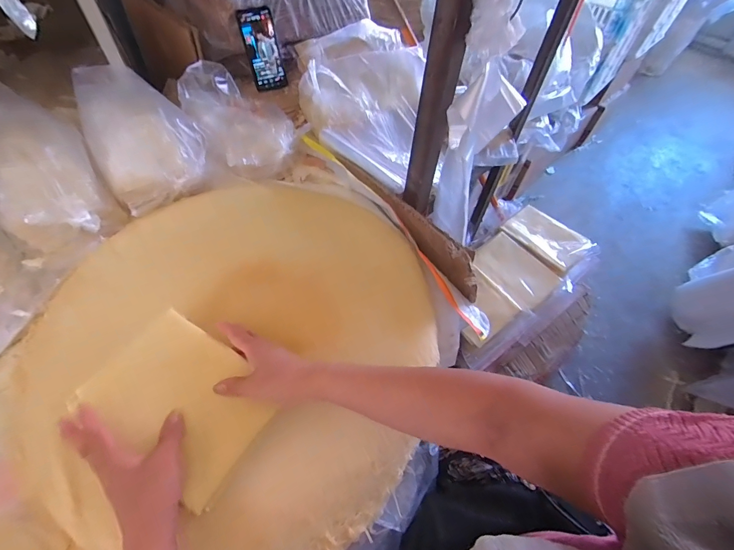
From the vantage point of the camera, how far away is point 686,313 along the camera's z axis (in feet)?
3.99

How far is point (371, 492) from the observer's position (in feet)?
1.41

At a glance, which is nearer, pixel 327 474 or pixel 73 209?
pixel 327 474

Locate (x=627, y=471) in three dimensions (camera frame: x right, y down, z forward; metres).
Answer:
(0.152, 0.115, 0.204)

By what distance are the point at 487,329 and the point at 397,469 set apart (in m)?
0.26

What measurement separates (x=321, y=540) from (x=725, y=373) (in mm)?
1245

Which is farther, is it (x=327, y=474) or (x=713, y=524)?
(x=327, y=474)

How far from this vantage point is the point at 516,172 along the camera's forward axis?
58.20 inches

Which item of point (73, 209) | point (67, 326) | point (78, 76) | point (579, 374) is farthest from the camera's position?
point (579, 374)

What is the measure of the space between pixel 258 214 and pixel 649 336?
53.48 inches

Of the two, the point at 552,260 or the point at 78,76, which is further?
the point at 552,260

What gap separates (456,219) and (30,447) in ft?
2.15

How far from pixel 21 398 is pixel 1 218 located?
268mm

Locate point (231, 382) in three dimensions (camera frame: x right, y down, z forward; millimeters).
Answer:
(-157, 125, 406)

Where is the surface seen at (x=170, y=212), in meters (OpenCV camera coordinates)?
(-0.333, -0.106, 0.592)

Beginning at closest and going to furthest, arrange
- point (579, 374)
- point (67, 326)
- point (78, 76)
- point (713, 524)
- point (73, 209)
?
point (713, 524), point (67, 326), point (73, 209), point (78, 76), point (579, 374)

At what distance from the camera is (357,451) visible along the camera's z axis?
42.6 cm

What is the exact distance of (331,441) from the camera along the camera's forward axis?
420 millimetres

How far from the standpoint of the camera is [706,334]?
111.2cm

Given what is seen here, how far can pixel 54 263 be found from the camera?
1.805 ft

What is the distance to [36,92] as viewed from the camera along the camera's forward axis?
0.76 meters

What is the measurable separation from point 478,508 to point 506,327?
47.6 cm

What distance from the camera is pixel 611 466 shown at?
0.21 m
